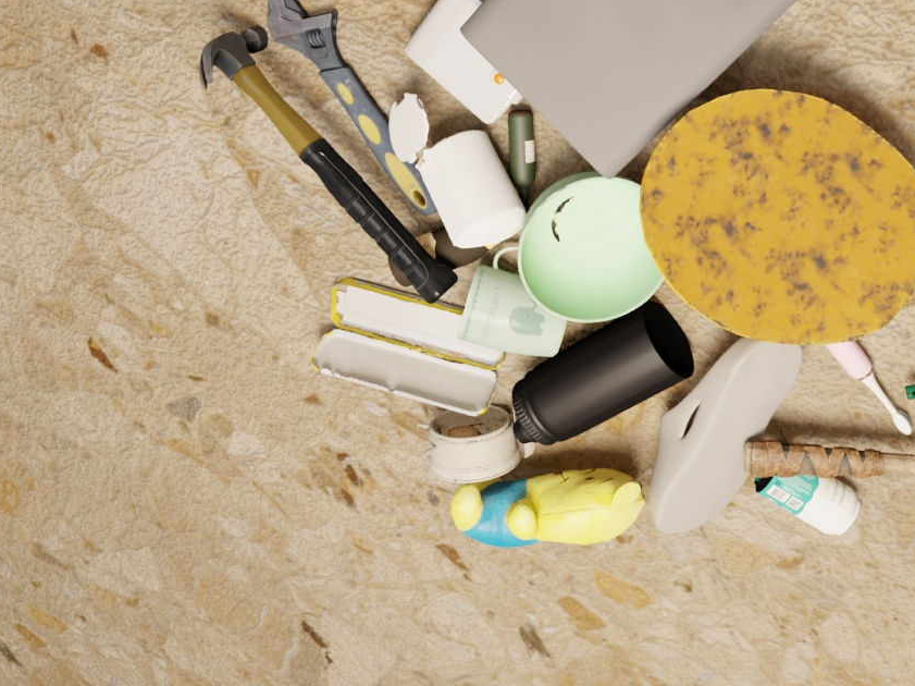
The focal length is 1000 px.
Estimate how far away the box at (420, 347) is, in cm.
110.2
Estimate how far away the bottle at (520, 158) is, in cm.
97.6
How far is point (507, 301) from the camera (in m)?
0.99
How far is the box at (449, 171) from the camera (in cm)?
96.8
